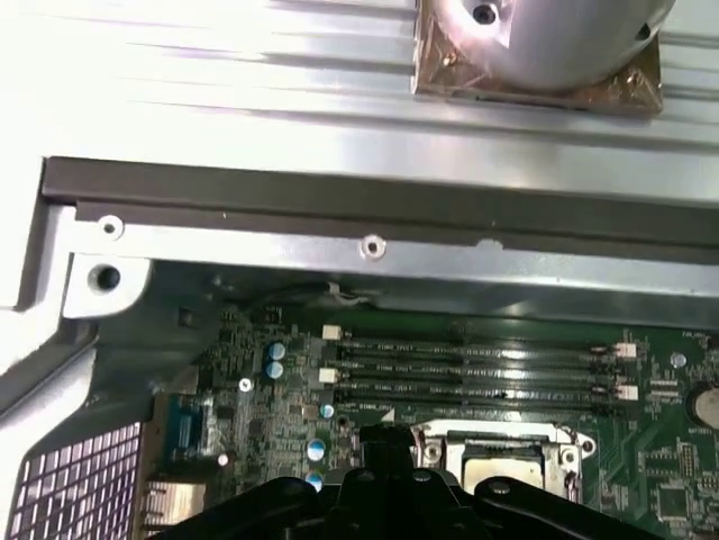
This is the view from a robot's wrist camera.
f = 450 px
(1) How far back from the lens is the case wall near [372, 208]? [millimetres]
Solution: It's about 88 millimetres away.
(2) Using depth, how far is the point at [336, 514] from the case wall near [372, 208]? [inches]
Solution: Roughly 2.5 inches.
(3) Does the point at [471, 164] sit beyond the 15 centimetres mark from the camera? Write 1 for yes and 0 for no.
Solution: 1
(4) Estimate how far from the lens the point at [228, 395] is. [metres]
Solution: I'd estimate 0.225 metres.
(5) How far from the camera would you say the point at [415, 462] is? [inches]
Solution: Roughly 8.6 inches from the viewpoint.
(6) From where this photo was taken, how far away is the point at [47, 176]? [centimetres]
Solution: That's 8.4 centimetres.
